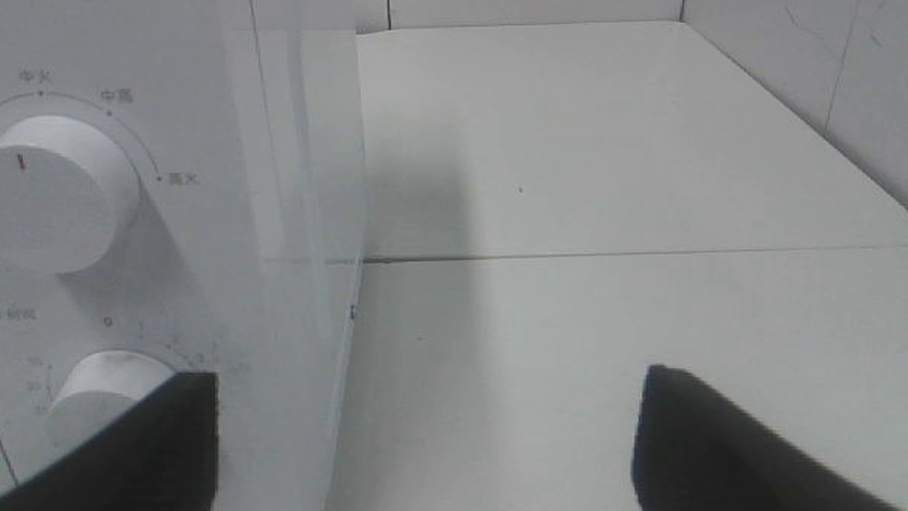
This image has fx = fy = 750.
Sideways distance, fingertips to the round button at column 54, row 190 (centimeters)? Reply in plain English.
The horizontal offset in the image from the tool tip to the round button at column 54, row 190 is 8.8 centimeters left.
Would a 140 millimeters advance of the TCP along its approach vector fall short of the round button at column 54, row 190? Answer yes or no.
No.
